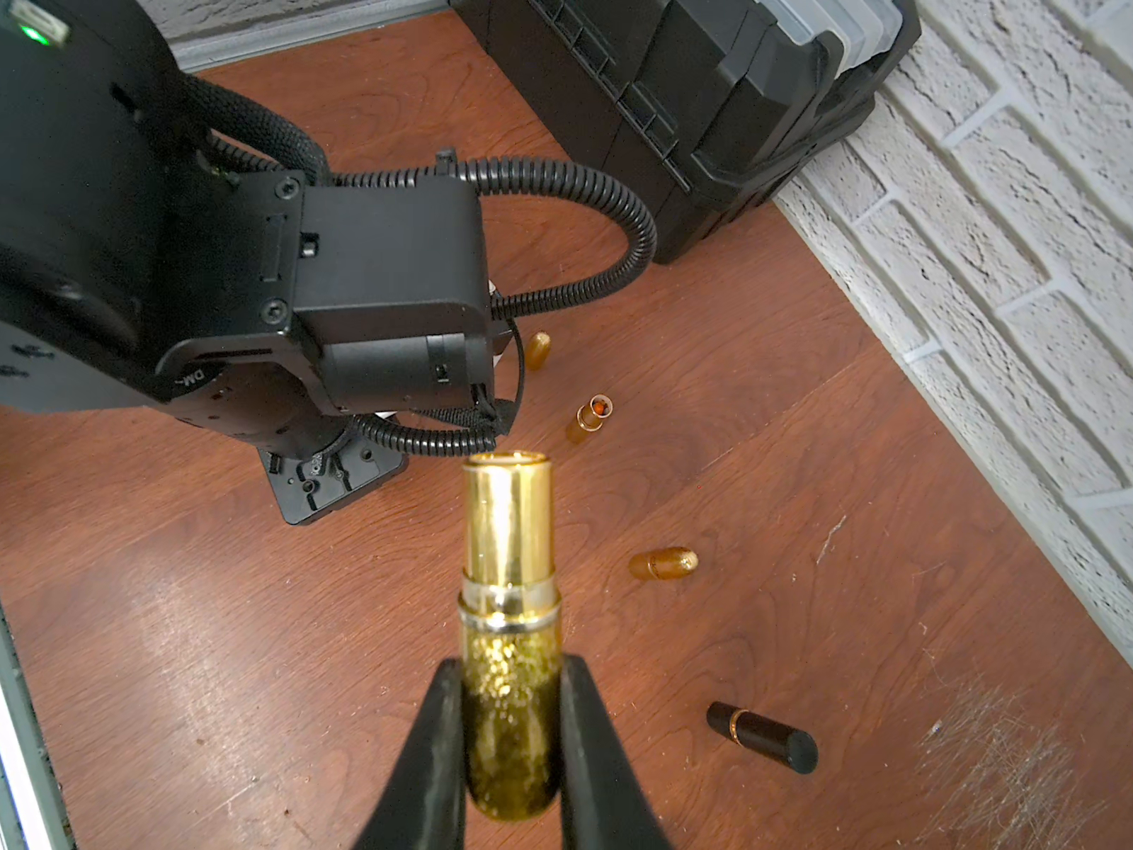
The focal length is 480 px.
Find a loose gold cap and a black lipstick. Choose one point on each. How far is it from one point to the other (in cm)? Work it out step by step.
Loose gold cap: pixel (663, 564), depth ~ 31.2 cm
Black lipstick: pixel (761, 736), depth ~ 28.4 cm
Gap in the image plane ~ 10.0 cm
Depth gap = 31.2 - 28.4 = 2.8 cm
Total distance = sqrt(gap in the image plane**2 + depth gap**2) = sqrt(10.0**2 + 2.8**2) = 10.4 cm
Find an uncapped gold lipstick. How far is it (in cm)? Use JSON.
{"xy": [590, 417], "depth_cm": 34.2}
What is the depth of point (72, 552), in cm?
30.0
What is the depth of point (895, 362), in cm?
46.8
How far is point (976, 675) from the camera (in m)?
0.384
